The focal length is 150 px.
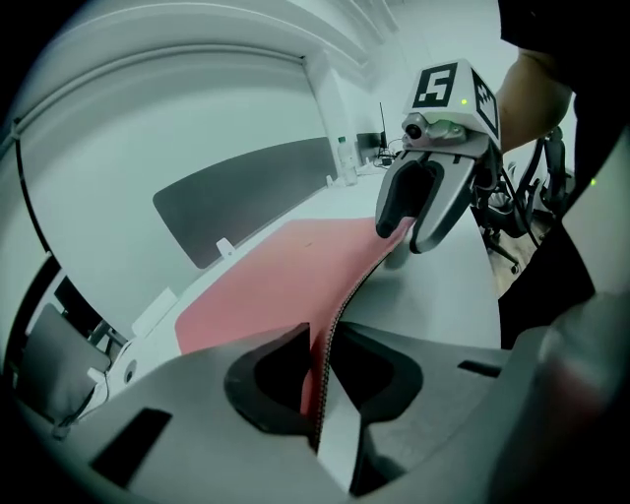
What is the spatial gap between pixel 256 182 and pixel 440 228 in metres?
0.510

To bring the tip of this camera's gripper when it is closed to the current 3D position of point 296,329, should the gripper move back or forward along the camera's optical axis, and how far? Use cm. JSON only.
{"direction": "back", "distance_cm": 2.0}

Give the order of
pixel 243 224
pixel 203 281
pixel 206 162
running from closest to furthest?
1. pixel 203 281
2. pixel 243 224
3. pixel 206 162

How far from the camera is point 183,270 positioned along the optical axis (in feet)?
1.507

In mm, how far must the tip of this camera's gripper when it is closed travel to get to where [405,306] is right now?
115

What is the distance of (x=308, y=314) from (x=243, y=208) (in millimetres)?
403

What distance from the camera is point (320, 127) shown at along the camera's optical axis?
1.010m

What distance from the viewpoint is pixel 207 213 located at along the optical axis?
351mm

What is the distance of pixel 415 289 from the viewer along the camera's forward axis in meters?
0.173

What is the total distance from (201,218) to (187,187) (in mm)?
89

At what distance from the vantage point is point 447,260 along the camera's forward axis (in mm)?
189

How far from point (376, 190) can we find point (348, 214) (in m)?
0.218

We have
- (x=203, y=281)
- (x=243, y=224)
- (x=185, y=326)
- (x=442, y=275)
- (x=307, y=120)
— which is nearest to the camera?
(x=442, y=275)

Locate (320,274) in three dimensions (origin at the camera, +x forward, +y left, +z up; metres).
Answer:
(0.228, -0.006, -0.037)

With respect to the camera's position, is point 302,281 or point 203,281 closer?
point 302,281

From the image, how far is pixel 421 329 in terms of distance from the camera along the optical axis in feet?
0.440

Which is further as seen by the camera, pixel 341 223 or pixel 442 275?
pixel 341 223

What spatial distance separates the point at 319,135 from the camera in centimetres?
101.8

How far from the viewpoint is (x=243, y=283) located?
0.259 m

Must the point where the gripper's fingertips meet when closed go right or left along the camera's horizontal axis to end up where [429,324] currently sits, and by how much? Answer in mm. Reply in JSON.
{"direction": "right", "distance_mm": 119}

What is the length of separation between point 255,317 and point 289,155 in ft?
1.934

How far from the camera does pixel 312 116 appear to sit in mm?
925

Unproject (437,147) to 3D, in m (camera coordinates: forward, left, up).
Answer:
(0.108, -0.123, 0.106)

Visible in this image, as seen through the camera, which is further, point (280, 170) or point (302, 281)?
point (280, 170)

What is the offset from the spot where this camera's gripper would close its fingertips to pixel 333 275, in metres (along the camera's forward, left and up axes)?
(0.108, -0.016, 0.017)

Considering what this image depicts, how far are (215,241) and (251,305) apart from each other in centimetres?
28.1

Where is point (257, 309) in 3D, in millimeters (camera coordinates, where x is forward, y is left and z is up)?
(201, 87, -87)
